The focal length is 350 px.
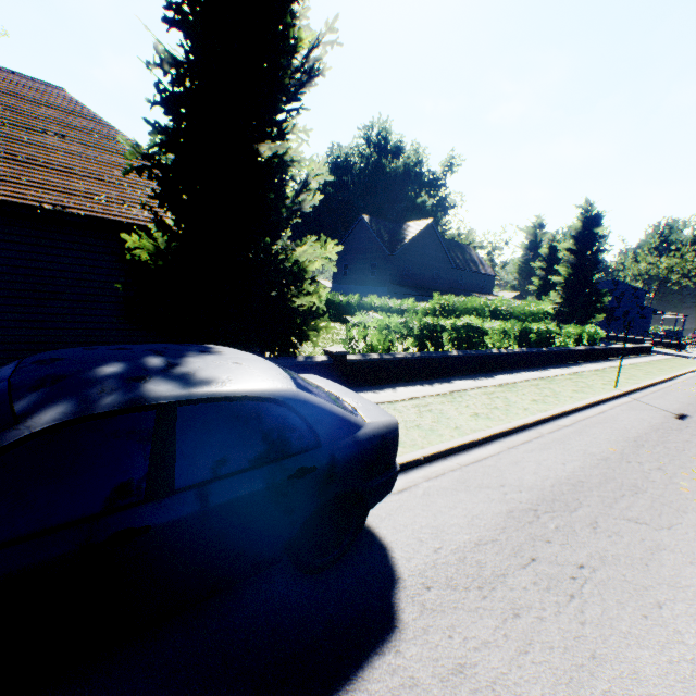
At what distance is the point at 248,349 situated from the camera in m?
8.51

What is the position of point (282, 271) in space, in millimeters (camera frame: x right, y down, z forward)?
(-1239, -1444, 6555)

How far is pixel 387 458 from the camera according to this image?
10.5ft

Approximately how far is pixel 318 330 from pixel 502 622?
589 centimetres

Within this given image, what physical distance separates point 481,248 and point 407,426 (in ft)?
185

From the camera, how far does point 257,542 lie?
2.36 meters

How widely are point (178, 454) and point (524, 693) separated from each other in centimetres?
254

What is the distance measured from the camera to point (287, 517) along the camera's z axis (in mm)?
2477

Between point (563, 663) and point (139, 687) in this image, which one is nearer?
point (139, 687)

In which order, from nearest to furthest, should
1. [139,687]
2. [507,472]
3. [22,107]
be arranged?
1. [139,687]
2. [507,472]
3. [22,107]

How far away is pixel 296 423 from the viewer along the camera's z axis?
8.43ft

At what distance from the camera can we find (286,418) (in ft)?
8.29

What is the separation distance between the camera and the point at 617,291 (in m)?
64.7

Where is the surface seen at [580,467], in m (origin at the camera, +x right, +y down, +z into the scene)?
(3.61, 1.85, 5.42)

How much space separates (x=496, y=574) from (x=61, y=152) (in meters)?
12.6

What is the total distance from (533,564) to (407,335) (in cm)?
810

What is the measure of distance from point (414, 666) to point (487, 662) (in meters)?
0.49

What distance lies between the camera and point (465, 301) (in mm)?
20797

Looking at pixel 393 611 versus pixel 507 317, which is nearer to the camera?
pixel 393 611

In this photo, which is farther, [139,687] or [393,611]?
[393,611]

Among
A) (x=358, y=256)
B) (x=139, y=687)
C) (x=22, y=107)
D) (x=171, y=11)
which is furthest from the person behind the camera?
(x=358, y=256)

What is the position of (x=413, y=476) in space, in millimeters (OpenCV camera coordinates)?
(874, 1711, 4621)

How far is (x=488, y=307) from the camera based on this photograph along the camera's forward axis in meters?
20.0
